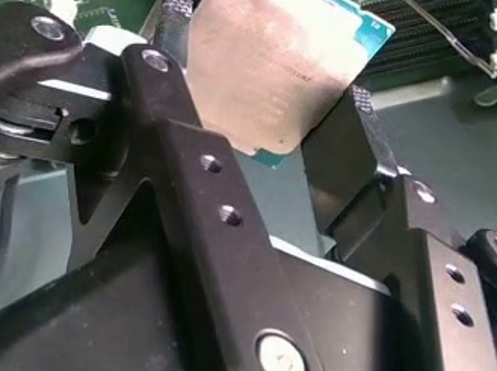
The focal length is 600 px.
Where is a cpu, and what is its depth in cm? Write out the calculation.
Pixel: (283, 56)
Opposite edges: (190, 13), (336, 99)
Apparent size = √((336 − 190)² + (99 − 13)²) = 169 px
Actual size ≈ 4.4 cm
Depth = focal length × actual size ÷ apparent size = 600 × 4.4 ÷ 169 = 15.6 cm
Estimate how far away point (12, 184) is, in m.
0.29
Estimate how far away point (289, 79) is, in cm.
15.2
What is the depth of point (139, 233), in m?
0.08
